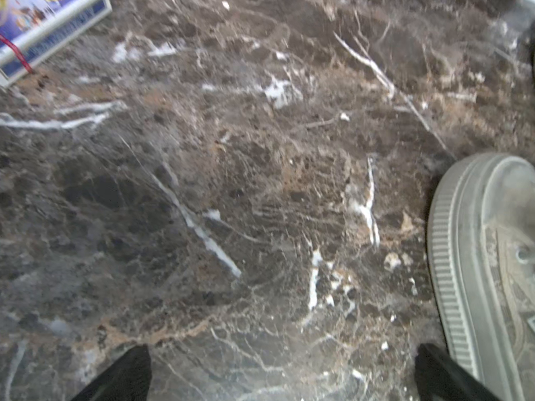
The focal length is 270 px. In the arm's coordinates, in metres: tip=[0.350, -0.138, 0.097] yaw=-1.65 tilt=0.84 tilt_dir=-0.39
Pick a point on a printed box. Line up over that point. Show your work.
Printed box: at (3, 15)
Going straight down, the gripper lands at: (236, 332)
Error right in the image ≈ -0.148 m
Error up in the image ≈ 0.166 m
Image right, in the arm's axes = (cos(yaw), sin(yaw)) = (cos(-1.65), sin(-1.65)) = (-0.079, -0.997)
Image up, in the arm's axes = (-sin(yaw), cos(yaw)) = (0.997, -0.079)
Move = error right · image right + error up · image up = -0.148 · (-0.079, -0.997) + 0.166 · (0.997, -0.079) = (0.177, 0.134) m
Goal = tip + move = (0.350, -0.138) + (0.177, 0.134) = (0.527, -0.004) m
Distance to move = √(0.177² + 0.134²) = 0.222 m
Already lined up (within 0.02 m)? 0.222 ≥ 0.02, so no
